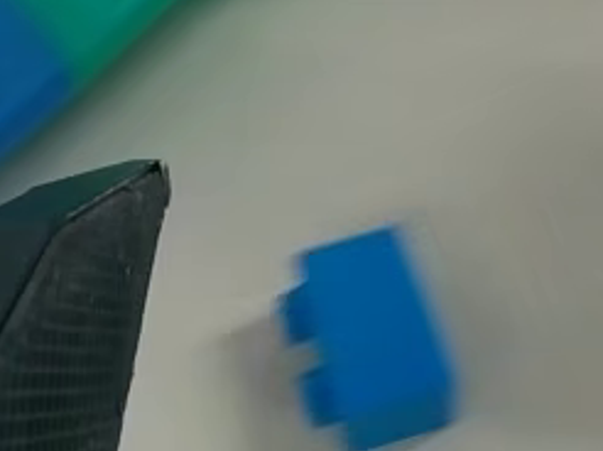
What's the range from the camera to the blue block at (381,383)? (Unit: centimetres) 15.5 cm.
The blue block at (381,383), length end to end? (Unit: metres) 0.035 m.
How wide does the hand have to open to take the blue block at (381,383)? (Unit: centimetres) 2.0 cm.
